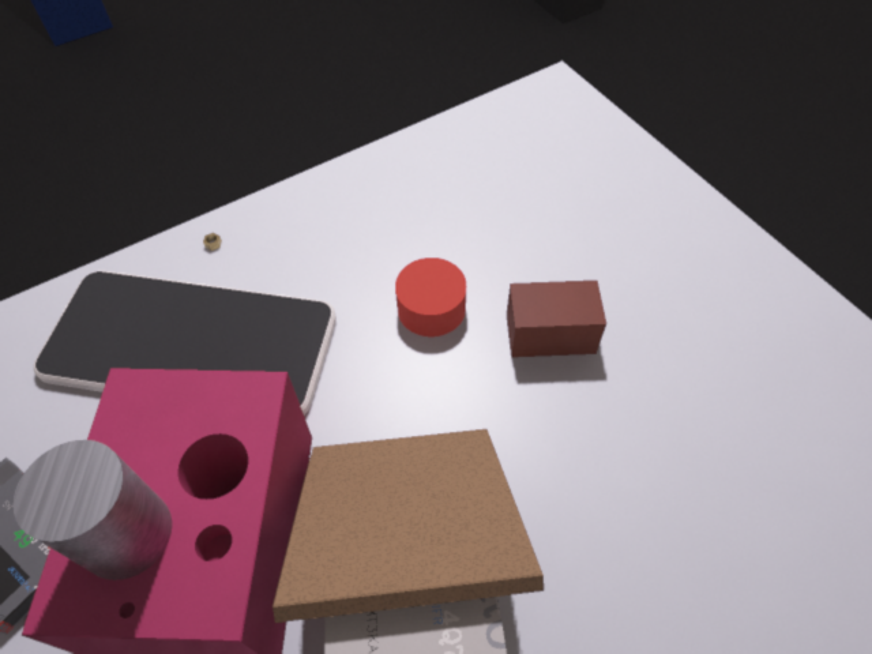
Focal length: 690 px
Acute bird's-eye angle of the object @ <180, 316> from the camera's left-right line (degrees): 10
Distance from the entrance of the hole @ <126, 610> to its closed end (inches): 0.2
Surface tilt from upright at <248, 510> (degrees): 90
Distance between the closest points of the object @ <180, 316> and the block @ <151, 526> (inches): 0.3
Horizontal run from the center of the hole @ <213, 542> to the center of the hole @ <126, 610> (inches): 1.4
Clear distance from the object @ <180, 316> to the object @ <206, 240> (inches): 1.2
